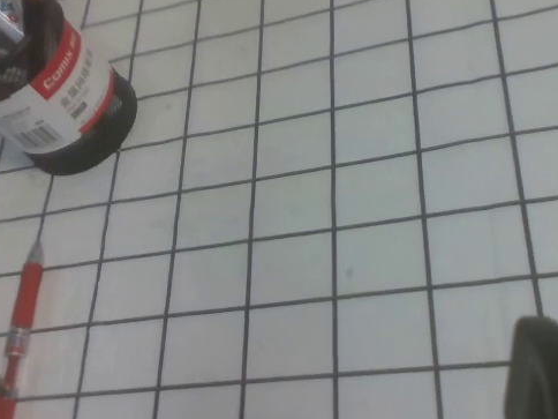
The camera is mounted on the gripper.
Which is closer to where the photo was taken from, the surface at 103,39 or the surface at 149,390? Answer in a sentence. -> The nearer one is the surface at 149,390.
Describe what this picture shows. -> A red pen and a dark round holder with a red and white label rest on a white surface with a grid of dark lines, with a dark blurry shape at the lower right edge.
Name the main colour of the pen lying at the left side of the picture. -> The pen is mainly red.
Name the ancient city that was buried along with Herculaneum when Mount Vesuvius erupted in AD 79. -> Pompeii
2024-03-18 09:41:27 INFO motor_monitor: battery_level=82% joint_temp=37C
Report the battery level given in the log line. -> The battery level is 82%.
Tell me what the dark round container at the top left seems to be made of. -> It seems to be made of dark mesh, probably metal, with a printed label around it.
